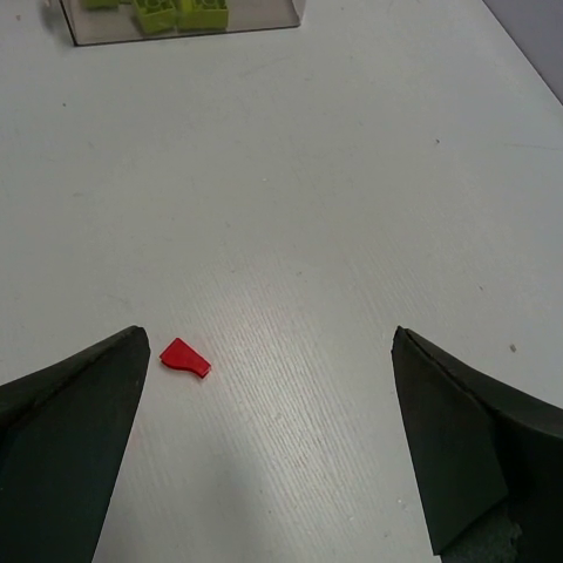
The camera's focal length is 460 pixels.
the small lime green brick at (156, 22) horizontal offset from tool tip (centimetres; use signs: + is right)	-12.1
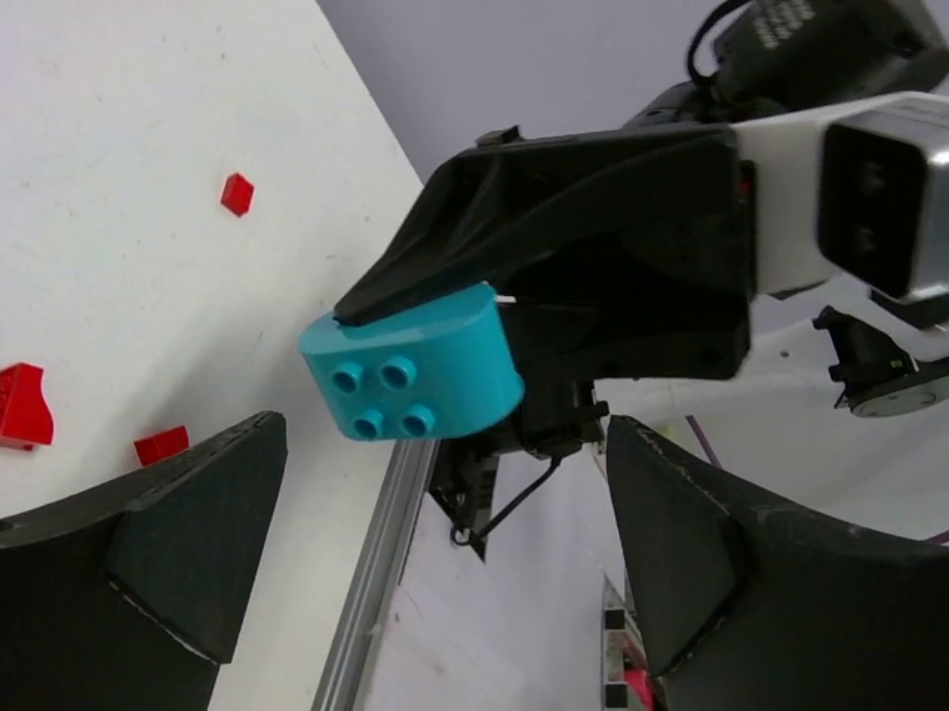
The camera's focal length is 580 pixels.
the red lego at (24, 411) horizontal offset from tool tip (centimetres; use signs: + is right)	-17.5
